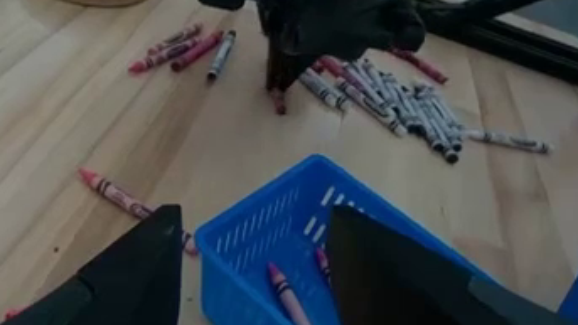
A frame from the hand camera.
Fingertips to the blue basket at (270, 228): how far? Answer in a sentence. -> Distance is 21.0 centimeters.
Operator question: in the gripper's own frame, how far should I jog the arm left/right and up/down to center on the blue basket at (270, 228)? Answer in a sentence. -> The gripper should go 2.3 centimeters to the right and 10.1 centimeters down.
